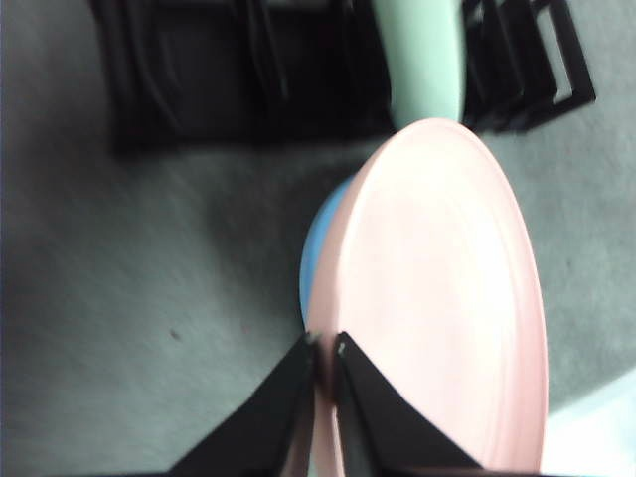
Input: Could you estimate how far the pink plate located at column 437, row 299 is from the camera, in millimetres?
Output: 231 millimetres.
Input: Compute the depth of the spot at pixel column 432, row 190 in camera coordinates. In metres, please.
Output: I'd estimate 0.225 metres.
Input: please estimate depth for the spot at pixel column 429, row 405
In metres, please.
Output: About 0.210 metres from the camera.
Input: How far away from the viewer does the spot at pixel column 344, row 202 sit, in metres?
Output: 0.156 metres, roughly.
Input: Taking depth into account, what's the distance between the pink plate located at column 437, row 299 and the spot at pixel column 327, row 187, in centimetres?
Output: 15.4 centimetres or so.
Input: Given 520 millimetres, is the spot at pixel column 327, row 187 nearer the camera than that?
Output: Yes.
